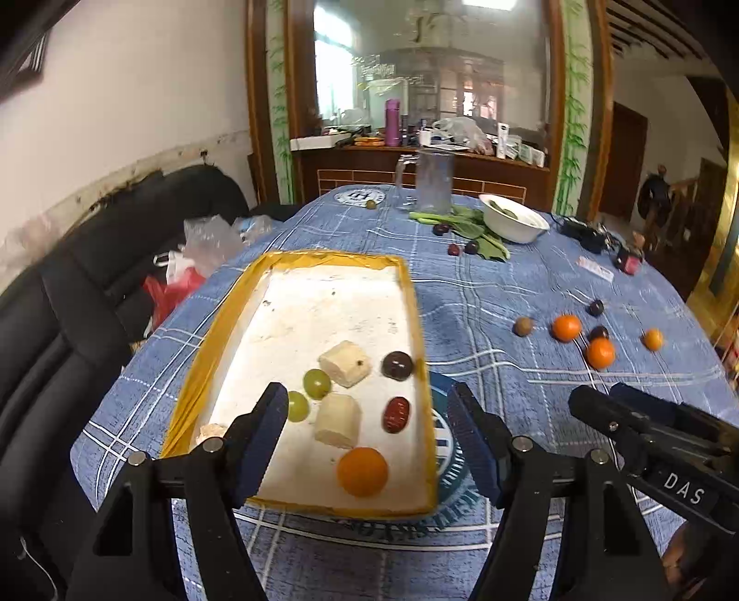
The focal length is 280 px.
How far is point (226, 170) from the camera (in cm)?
134.2
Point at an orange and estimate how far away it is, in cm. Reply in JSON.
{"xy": [361, 472], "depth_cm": 15.9}
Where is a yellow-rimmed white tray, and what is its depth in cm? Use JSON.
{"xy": [217, 342], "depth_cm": 24.2}
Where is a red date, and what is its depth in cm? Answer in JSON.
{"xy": [396, 414], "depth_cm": 20.5}
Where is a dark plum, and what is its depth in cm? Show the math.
Pixel: (397, 365)
Edges: (392, 379), (402, 352)
Span in pixels = √((402 − 392)² + (379 − 352)²) = 29 px
Actual span ≈ 2.5 cm
Depth = focal length × actual span / span in pixels = 280 × 2.5 / 29 = 24.1 cm
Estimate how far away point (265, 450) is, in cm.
8.3
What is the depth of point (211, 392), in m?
0.219
